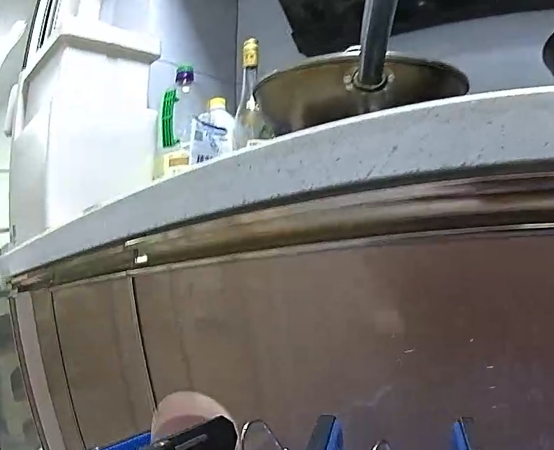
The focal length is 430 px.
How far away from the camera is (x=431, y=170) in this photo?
245 millimetres

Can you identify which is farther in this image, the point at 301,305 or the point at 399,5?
the point at 399,5

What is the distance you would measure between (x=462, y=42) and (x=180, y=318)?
2.468ft

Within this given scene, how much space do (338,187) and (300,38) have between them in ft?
2.527

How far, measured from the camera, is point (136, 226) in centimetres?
42.7

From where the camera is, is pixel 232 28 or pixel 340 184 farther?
pixel 232 28

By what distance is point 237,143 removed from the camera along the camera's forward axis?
2.553 ft

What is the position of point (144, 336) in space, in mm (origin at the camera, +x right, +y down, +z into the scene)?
(-146, 110, 437)

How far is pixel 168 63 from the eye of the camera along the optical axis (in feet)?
3.074

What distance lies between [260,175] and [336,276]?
0.314 feet

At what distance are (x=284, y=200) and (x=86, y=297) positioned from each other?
345 mm

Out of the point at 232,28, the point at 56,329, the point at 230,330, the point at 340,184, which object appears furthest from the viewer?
the point at 232,28

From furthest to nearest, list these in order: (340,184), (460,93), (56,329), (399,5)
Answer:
1. (399,5)
2. (56,329)
3. (460,93)
4. (340,184)

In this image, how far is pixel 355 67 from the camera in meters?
0.491

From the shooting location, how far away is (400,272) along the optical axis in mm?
265

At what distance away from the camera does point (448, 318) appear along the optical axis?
0.805 feet

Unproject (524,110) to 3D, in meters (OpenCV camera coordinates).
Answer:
(0.133, -0.071, 0.209)

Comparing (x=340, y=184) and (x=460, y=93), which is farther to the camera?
(x=460, y=93)

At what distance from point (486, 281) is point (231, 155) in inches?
8.45

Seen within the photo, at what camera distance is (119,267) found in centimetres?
46.3

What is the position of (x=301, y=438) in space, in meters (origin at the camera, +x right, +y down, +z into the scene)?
(0.014, 0.170, 0.317)

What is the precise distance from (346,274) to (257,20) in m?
1.027

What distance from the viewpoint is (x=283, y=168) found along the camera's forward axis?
0.311 metres
